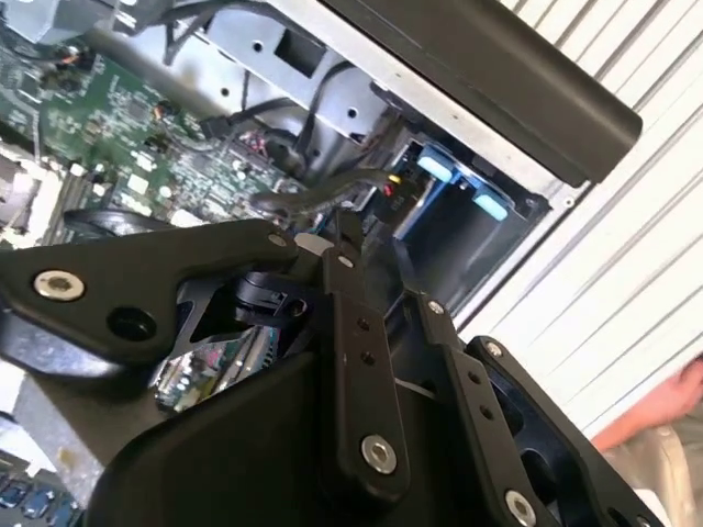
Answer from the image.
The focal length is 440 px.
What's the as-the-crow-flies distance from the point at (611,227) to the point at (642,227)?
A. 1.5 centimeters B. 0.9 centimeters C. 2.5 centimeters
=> C.
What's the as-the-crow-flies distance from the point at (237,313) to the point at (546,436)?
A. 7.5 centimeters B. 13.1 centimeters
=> A.
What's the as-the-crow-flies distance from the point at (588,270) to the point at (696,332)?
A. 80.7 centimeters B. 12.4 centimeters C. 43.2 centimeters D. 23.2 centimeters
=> B.
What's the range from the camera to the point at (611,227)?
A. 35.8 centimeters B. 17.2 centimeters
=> A.
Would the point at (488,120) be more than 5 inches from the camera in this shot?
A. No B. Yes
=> B.
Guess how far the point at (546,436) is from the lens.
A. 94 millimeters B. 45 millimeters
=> A.
